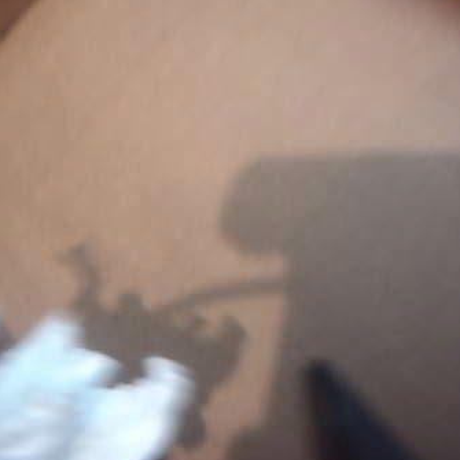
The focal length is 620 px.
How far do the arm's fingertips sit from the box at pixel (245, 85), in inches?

approximately 4.5 inches

